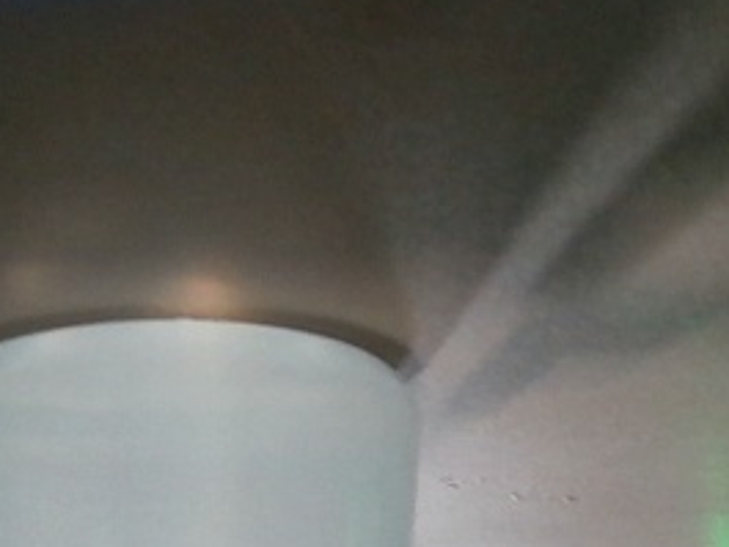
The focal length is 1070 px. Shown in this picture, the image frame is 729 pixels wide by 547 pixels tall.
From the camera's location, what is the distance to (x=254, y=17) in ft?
0.222

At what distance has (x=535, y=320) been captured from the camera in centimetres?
13.0

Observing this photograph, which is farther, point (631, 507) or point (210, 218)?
point (631, 507)

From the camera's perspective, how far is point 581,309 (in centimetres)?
12.7

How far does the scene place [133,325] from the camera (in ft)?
0.411

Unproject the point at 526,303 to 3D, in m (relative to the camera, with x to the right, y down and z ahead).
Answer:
(0.018, 0.004, 0.124)

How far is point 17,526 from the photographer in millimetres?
123

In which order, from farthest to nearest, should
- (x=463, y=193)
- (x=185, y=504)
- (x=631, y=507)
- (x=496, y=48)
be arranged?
(x=631, y=507) > (x=185, y=504) > (x=463, y=193) > (x=496, y=48)

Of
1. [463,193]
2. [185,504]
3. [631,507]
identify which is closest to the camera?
[463,193]

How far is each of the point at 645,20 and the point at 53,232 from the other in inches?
2.21

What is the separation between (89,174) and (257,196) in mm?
15

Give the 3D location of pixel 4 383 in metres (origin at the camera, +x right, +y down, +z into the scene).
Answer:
(-0.045, 0.014, 0.128)

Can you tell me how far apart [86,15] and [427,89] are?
0.025m

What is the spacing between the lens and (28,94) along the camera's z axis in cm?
7.4

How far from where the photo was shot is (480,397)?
168 millimetres

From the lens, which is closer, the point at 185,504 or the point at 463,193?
the point at 463,193

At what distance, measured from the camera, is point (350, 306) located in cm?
12.3

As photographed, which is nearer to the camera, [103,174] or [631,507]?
[103,174]

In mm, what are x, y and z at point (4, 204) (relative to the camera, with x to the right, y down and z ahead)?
(-32, -6, 91)

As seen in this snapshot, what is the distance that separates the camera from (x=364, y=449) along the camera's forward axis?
5.29 inches

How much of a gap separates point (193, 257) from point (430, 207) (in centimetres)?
2.6

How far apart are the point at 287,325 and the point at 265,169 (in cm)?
4.4
